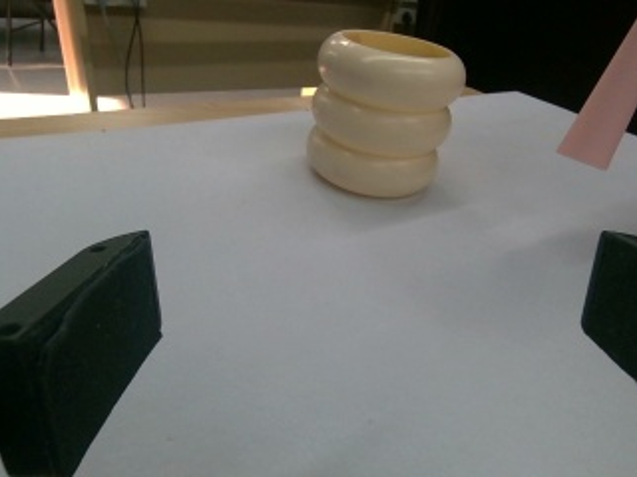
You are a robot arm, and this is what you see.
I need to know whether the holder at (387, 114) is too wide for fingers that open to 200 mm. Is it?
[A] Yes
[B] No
B
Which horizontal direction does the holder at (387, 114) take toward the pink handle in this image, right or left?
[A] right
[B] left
A
